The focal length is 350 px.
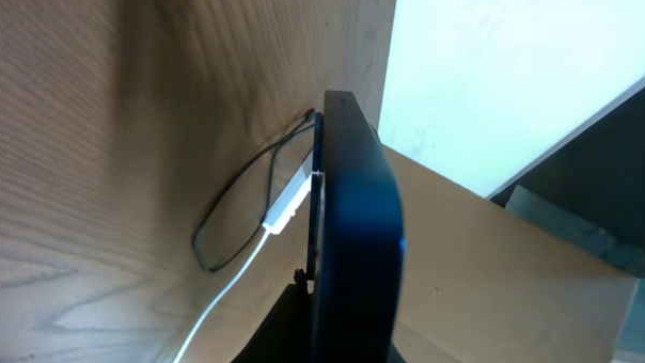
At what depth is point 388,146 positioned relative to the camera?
3.534 ft

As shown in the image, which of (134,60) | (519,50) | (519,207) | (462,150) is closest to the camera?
(134,60)

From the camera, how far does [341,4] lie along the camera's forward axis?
0.41m

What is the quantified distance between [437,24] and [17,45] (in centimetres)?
54.5

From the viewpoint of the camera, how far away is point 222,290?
1.956 feet

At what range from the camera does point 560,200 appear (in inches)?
36.69

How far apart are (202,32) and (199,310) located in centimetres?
46.6

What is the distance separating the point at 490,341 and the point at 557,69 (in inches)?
26.71

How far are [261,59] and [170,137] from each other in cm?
11.5

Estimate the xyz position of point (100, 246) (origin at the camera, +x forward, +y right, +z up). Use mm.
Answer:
(285, -181, -53)

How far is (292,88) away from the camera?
1.385 feet

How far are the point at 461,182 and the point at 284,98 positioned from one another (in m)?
0.73

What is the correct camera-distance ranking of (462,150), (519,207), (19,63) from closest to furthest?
(19,63), (462,150), (519,207)

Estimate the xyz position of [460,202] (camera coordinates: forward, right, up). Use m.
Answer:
(0.998, 0.401, -0.060)

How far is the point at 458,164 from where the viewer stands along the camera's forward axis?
36.08 inches

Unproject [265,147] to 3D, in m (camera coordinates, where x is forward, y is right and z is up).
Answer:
(0.452, -0.074, 0.044)

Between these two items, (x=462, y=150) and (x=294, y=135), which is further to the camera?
(x=462, y=150)

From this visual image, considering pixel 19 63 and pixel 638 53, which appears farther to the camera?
pixel 638 53

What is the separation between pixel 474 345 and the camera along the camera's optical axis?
0.86 m

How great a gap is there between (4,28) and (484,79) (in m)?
0.62

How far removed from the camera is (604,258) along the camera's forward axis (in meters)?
0.91

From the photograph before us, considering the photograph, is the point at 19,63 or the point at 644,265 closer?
the point at 19,63

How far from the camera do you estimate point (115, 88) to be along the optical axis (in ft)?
0.71
